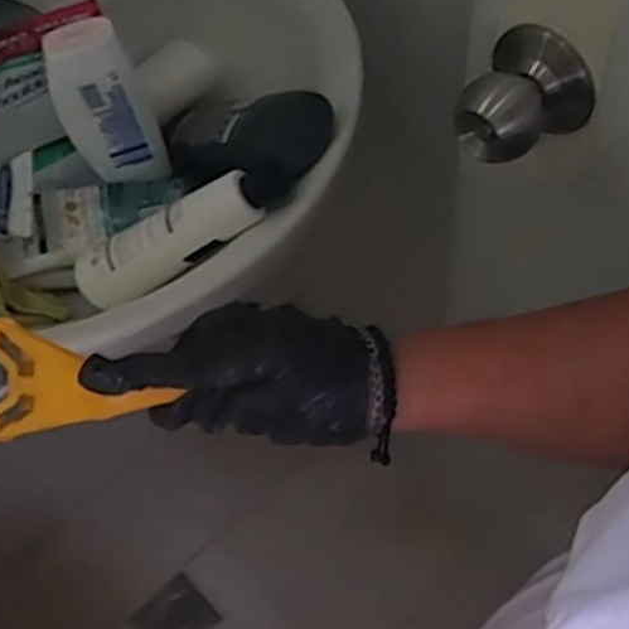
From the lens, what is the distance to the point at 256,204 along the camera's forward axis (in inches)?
22.43

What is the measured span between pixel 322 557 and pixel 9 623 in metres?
0.452

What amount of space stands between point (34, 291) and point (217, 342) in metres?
0.285

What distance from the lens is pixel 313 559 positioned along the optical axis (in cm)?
130.2

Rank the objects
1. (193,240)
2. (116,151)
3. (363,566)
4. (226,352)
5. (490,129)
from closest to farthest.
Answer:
(226,352)
(490,129)
(193,240)
(116,151)
(363,566)

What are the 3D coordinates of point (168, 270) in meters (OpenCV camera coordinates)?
(-0.104, -0.032, 0.602)

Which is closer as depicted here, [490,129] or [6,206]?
[490,129]

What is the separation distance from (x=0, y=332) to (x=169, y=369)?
0.268ft

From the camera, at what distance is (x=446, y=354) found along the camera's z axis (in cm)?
42.5

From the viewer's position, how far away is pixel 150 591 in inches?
50.47

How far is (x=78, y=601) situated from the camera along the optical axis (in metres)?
1.246

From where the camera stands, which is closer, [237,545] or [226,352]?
[226,352]

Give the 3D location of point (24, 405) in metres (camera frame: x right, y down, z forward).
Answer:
(-0.141, 0.044, 0.420)

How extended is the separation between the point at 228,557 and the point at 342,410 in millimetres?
948

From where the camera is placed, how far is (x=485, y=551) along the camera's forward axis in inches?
50.93

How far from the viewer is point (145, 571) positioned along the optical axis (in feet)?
4.170

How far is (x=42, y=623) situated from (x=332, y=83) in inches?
36.71

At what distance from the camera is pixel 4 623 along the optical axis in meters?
1.213

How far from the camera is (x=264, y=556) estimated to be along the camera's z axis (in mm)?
1299

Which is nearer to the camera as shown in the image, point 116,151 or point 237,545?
point 116,151

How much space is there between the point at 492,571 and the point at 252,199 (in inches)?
36.56

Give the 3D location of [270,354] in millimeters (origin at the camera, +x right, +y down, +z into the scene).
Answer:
(-22, 20, 418)

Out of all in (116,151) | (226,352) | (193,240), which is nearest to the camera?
(226,352)
